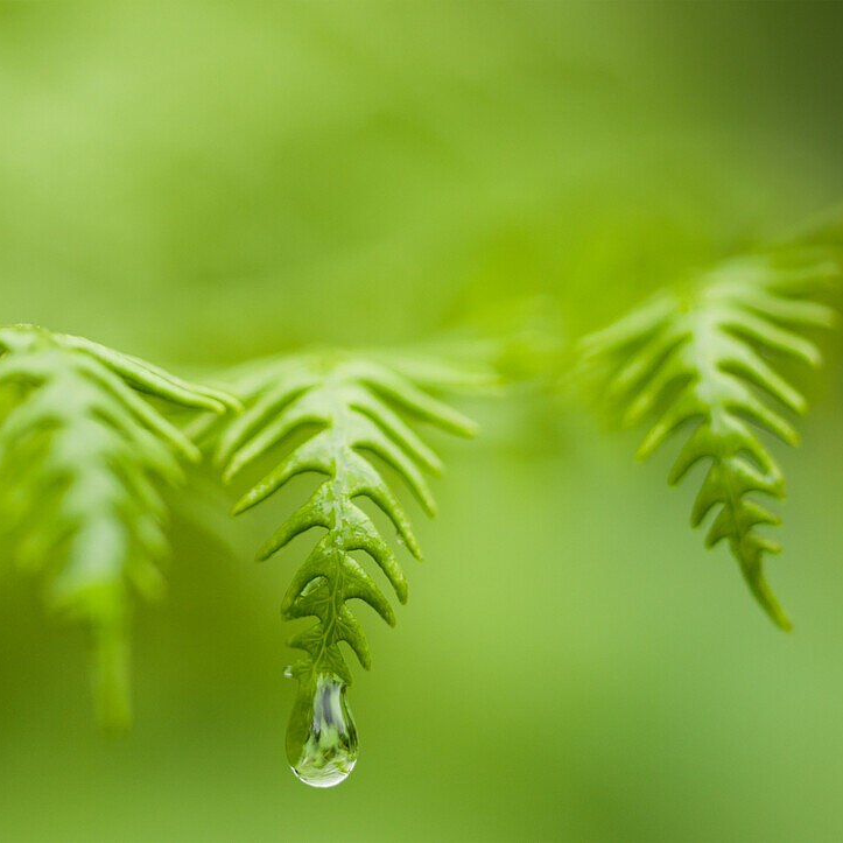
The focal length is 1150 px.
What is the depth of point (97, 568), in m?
0.05
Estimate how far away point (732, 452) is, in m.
0.07
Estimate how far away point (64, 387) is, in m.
0.06
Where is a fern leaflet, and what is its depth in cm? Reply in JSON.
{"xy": [349, 475], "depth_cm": 6.2}
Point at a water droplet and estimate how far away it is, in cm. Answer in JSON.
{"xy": [321, 732], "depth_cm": 6.5}
